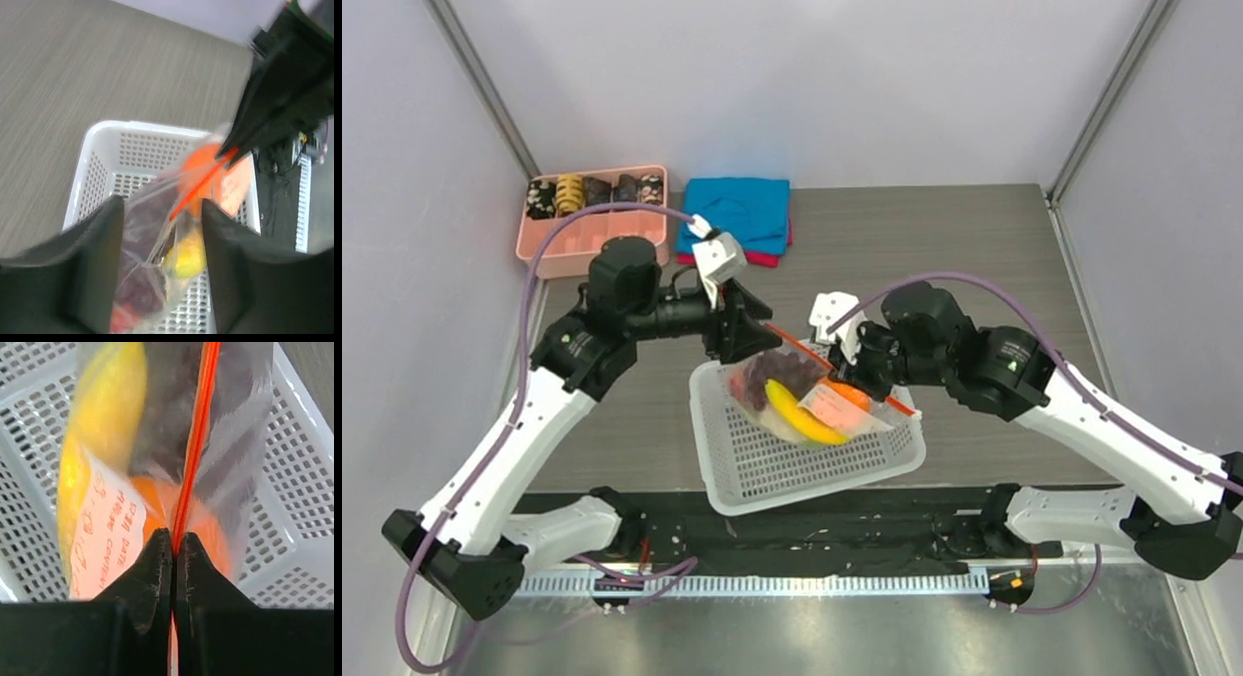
Input: Looking at this photo, what's the depth of the spot at column 7, row 434? Measure in cm. Roughly is fine.
Output: Around 40 cm.
Input: is the spot at column 134, row 483 nearer to camera compared to the spot at column 0, row 504
(Y/N)
Output: Y.
Input: If you measured from the camera, would the spot at column 30, row 438 or the spot at column 97, row 439 be closer?
Output: It looks like the spot at column 97, row 439 is nearer.
Input: In this image, is the spot at column 144, row 571 over 22 cm away from the camera? (Y/N)
Output: N.
Input: Let me know the depth of the spot at column 273, row 370. Measure in cm. Roughly is fine.
Output: I'd say 32 cm.
Input: Give an estimate of the distance between the spot at column 144, row 571 and the spot at column 30, row 438. Measure in cm. Roughly is fine.
Output: That's roughly 33 cm.
